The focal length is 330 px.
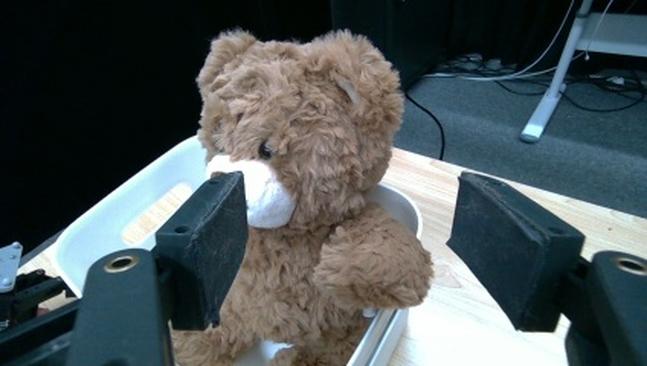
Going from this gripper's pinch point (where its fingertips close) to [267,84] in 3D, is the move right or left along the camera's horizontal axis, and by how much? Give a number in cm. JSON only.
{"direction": "left", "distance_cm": 3.9}

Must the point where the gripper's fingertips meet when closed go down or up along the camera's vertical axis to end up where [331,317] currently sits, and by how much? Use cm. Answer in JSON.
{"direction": "down", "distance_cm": 9.2}

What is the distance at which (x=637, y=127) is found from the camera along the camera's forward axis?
4.454ft

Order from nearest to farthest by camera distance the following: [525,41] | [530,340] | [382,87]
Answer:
[382,87], [530,340], [525,41]

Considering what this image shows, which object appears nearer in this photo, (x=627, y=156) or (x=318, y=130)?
(x=318, y=130)

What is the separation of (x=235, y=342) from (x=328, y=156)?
212mm

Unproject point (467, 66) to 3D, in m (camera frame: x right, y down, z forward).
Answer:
(0.835, -0.672, 1.904)

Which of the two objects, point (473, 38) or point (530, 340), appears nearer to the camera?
point (530, 340)

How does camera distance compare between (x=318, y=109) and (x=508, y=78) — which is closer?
(x=318, y=109)

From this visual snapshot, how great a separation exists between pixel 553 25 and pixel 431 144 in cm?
84.1

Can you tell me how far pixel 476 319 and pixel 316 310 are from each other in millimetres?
172

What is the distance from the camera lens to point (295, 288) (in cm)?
23.4

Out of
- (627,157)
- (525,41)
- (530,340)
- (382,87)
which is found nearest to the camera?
(382,87)

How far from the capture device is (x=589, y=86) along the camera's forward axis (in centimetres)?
160.1

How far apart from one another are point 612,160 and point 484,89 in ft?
2.21

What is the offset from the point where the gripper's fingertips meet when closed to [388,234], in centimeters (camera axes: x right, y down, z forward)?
(2.8, 2.3, 7.5)

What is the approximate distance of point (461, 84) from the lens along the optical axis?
1785mm

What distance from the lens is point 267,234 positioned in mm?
228

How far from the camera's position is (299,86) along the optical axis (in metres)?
0.18

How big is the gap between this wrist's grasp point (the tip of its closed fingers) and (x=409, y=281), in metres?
0.07

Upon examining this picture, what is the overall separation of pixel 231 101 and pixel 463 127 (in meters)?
1.52

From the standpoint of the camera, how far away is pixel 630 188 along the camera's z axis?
3.766ft

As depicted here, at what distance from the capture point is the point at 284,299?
0.24 m

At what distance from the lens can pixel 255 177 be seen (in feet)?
0.60

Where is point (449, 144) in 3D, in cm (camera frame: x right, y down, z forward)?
(55.7, -17.0, 146.0)

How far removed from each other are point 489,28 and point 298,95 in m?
2.06

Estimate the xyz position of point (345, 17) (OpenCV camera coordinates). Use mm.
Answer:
(97, -704, 1407)
